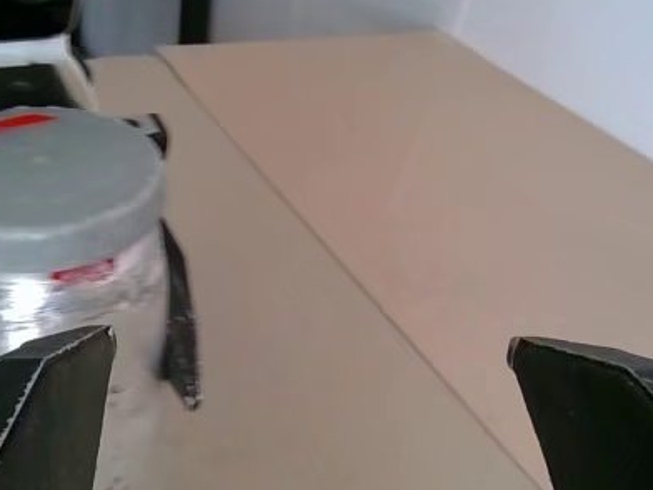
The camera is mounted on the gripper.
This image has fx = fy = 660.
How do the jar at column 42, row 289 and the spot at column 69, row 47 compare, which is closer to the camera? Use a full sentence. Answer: Measured from the camera, the closer of the jar at column 42, row 289 and the spot at column 69, row 47 is the jar at column 42, row 289.
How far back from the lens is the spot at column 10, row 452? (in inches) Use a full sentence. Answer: Seen from the camera, the spot at column 10, row 452 lies at a depth of 2.4 in.
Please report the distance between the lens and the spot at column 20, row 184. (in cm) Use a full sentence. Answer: The camera sees the spot at column 20, row 184 at a depth of 12.6 cm.
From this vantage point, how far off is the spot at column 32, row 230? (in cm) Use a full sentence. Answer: The spot at column 32, row 230 sits 11.7 cm from the camera.
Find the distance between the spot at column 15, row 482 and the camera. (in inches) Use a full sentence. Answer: Along the camera's viewing axis, the spot at column 15, row 482 is 2.4 in out.
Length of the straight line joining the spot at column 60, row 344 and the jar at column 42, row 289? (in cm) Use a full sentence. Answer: The straight-line distance between the spot at column 60, row 344 and the jar at column 42, row 289 is 4.6 cm.
